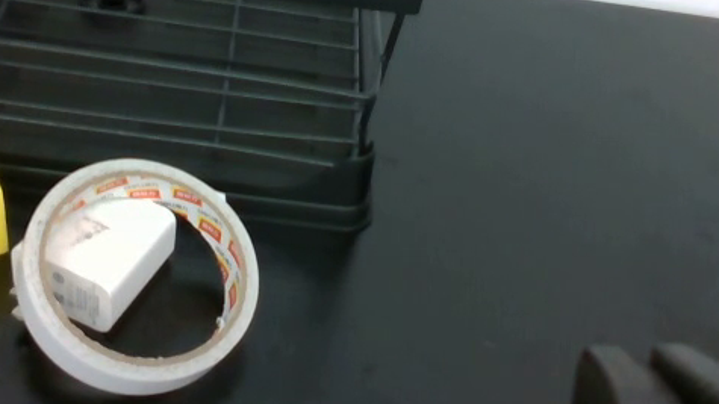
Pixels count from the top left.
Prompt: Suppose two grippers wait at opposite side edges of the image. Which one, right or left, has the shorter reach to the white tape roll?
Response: left

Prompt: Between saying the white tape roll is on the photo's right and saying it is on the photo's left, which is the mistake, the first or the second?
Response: the first

